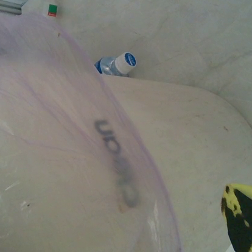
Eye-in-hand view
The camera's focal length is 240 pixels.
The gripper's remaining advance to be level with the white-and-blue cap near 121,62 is 318 millimeters.
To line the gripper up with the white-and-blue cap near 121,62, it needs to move 27 millimeters right.
